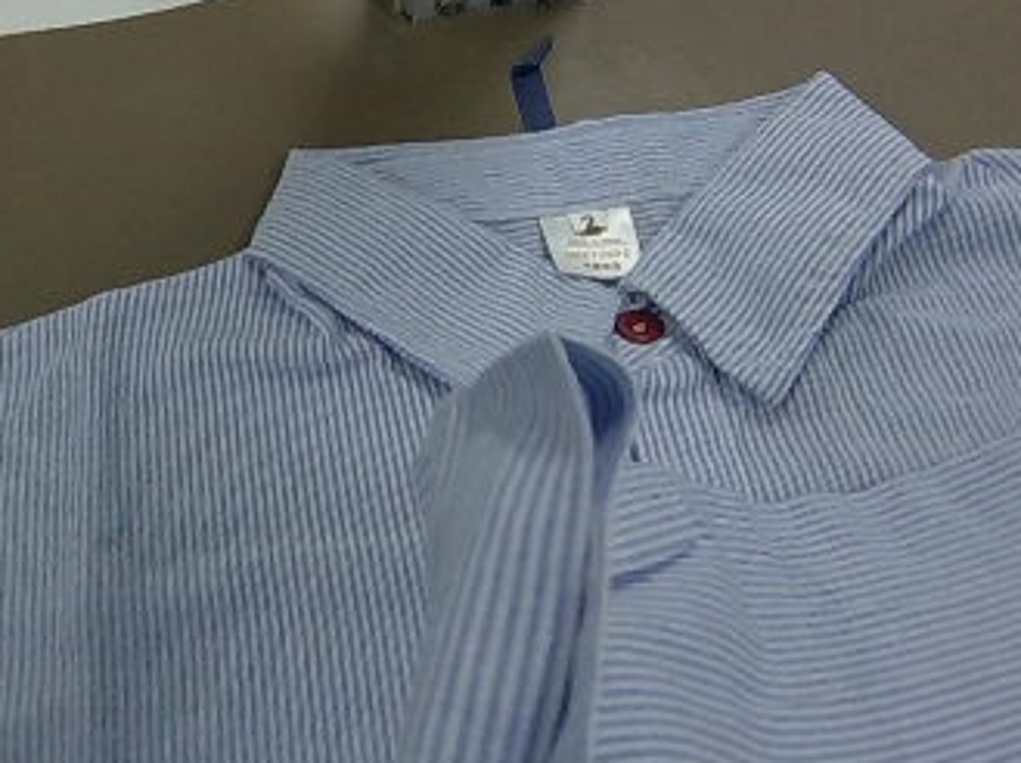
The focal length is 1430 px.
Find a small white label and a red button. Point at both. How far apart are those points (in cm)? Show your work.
Small white label: at (591, 243), depth: about 40.6 cm
Red button: at (637, 327), depth: about 38.3 cm
Gap across the image: about 2.3 cm
Depth gap = 40.6 - 38.3 = 2.3 cm
Total distance = sqrt(gap across the image^2 + depth gap^2) = sqrt(2.3^2 + 2.3^2) = 3.3 cm
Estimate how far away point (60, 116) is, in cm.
46.1
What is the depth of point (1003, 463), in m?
0.35
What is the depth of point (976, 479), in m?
0.35
